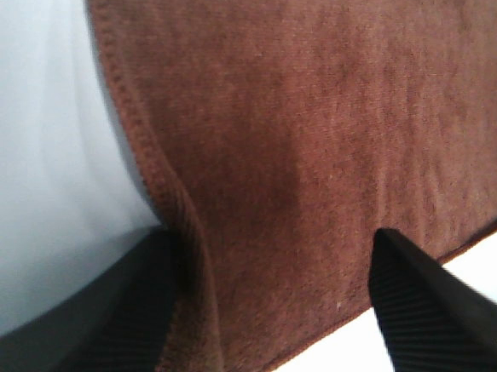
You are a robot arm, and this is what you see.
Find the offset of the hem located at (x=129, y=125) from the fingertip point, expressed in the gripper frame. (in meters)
0.039 metres left, 0.038 metres up and 0.009 metres forward

